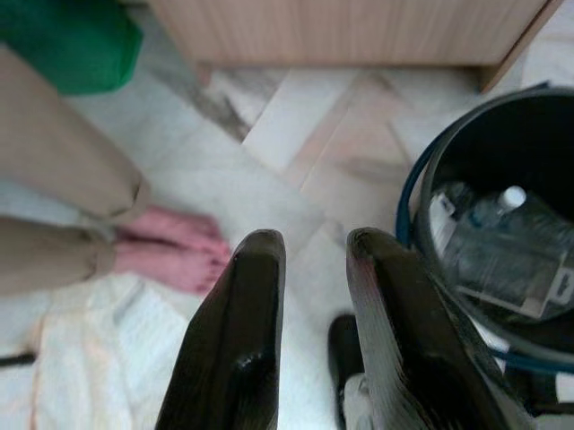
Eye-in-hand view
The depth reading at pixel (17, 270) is 0.44 m.
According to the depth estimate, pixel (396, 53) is 0.62 m from the camera.
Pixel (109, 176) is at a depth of 0.48 m.
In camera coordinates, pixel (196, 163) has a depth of 0.74 m.
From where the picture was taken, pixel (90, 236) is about 0.56 m away.
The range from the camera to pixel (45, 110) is 0.36 m.
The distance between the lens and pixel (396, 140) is 0.71 m.
